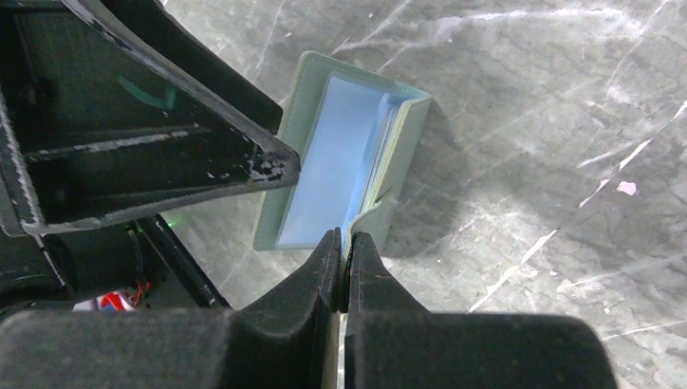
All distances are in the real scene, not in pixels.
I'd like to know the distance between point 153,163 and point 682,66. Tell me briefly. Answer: About 21.3 cm apart.
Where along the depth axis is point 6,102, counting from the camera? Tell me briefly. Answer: 10.9 cm.
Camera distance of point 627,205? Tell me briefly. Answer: 18.2 cm from the camera.
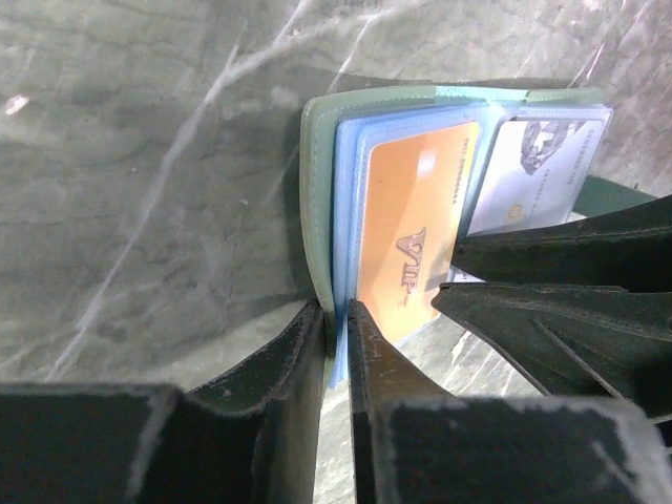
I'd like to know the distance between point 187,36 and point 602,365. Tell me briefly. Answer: About 15.9 cm apart.
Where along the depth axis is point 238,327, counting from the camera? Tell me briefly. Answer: 15.1 cm.
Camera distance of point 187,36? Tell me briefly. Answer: 10.2 cm from the camera.
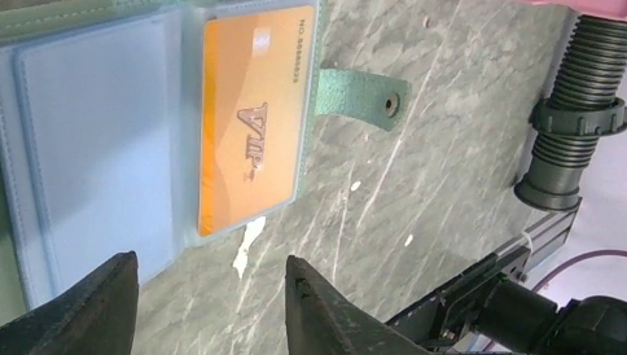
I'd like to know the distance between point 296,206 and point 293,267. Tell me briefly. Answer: About 14.9 cm apart.
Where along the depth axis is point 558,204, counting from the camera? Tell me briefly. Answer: 52.4 cm.
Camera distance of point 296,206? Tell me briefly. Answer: 28.4 cm from the camera.
